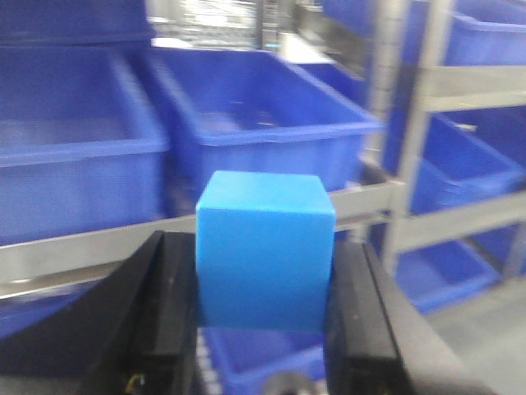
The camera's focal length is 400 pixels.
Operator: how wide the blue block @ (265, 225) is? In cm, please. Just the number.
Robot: 3.4
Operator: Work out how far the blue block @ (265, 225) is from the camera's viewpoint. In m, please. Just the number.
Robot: 0.098
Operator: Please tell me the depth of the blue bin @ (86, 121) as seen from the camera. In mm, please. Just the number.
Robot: 890
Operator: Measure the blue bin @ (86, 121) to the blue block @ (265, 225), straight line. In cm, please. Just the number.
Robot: 88.4
